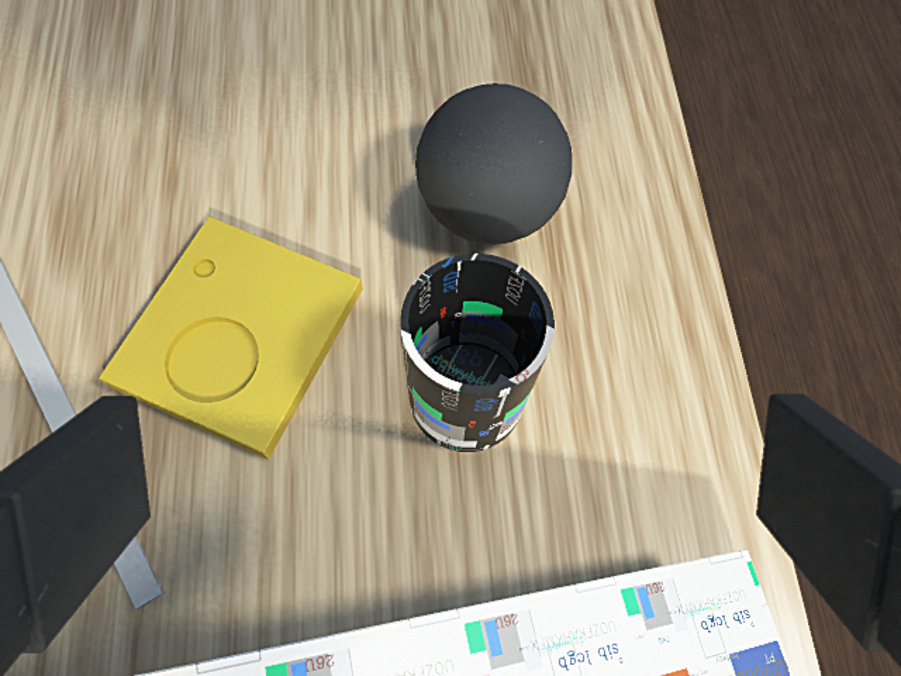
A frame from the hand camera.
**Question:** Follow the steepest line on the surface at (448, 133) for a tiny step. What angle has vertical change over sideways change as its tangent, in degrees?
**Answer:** about 38°

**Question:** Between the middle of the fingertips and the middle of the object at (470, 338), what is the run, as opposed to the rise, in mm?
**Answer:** about 73 millimetres

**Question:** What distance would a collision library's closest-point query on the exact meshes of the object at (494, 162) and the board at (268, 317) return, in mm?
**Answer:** about 41 millimetres

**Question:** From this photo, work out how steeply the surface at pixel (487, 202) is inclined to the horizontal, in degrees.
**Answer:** about 63°

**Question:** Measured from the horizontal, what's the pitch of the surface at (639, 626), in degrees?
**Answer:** about 22°

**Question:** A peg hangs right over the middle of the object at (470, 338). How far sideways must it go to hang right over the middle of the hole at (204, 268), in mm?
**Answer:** about 125 millimetres

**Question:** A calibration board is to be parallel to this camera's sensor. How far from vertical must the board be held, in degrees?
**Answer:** about 66°

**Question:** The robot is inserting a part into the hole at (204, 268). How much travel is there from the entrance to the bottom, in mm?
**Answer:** about 3 millimetres

